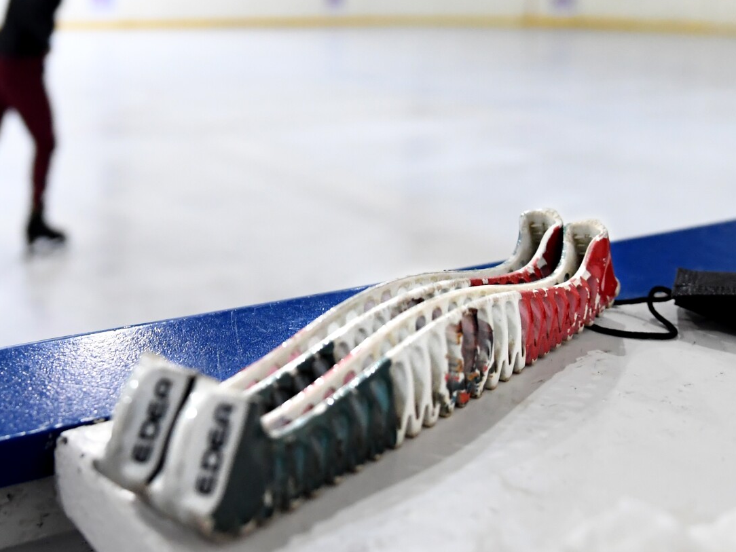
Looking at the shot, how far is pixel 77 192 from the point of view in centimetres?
478

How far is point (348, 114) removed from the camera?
7.15 m

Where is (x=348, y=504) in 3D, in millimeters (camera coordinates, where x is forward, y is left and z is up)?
(1008, 18, -202)

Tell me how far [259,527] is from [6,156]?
200 inches

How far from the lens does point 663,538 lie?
2.85 feet

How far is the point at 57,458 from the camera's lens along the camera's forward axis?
1063 millimetres

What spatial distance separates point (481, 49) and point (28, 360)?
38.9 ft

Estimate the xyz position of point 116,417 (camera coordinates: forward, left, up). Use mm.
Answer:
(950, 214, -120)

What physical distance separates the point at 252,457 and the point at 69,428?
252mm

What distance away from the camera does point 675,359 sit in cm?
139

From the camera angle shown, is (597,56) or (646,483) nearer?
(646,483)

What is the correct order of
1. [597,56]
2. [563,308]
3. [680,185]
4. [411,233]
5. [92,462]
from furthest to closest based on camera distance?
1. [597,56]
2. [680,185]
3. [411,233]
4. [563,308]
5. [92,462]

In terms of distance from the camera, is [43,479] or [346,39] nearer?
[43,479]

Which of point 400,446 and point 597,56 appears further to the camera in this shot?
point 597,56

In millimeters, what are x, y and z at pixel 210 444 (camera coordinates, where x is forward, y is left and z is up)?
(901, 126, -135)

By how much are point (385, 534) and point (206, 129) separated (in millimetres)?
5651

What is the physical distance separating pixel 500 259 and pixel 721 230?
1.81 metres

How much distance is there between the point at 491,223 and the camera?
4.27 meters

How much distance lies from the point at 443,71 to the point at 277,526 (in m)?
9.32

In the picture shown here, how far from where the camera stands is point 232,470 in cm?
90

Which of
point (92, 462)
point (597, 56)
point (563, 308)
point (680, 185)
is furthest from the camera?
point (597, 56)

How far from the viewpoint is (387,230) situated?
4.14m

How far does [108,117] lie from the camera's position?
684 centimetres
